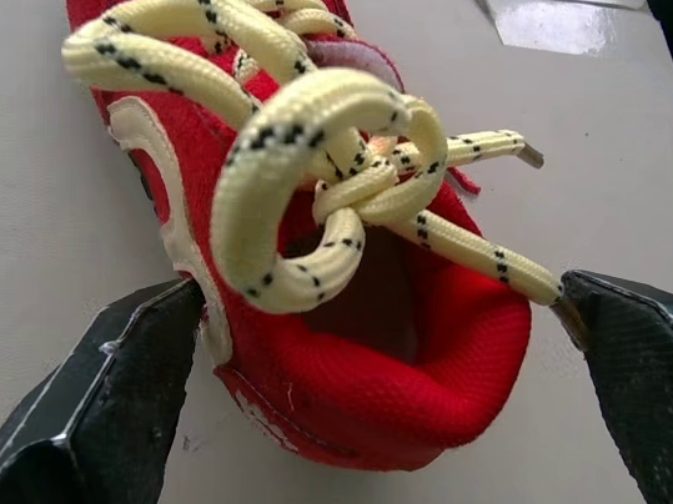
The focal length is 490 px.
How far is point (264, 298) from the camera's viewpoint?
6.3cm

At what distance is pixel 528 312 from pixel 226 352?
0.184ft

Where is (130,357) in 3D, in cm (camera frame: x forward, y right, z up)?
(6.8, -2.9, -1.5)

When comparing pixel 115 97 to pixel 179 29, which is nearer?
pixel 179 29

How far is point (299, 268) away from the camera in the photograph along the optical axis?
0.066 metres

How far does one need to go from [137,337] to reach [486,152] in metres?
0.069

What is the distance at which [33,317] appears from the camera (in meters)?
0.112

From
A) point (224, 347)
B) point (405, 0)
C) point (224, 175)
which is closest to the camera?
point (224, 175)

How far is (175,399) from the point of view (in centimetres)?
8.3

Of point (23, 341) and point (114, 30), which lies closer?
point (114, 30)

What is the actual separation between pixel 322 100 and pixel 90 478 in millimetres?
53

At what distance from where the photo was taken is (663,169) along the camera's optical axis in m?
0.182

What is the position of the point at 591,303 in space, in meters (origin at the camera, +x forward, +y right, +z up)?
(0.087, 0.046, -0.009)

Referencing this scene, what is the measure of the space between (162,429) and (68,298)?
0.180ft

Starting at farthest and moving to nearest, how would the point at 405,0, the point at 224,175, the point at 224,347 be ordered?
the point at 405,0 > the point at 224,347 > the point at 224,175

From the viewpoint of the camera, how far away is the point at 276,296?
64mm

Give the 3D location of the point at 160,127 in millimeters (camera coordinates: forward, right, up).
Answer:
(93, -34, 24)

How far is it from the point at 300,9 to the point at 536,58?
12.3cm

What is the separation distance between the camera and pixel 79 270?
0.117 metres

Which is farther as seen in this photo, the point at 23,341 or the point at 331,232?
the point at 23,341

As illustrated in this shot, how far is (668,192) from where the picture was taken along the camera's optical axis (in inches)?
7.02

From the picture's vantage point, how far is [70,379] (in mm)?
63
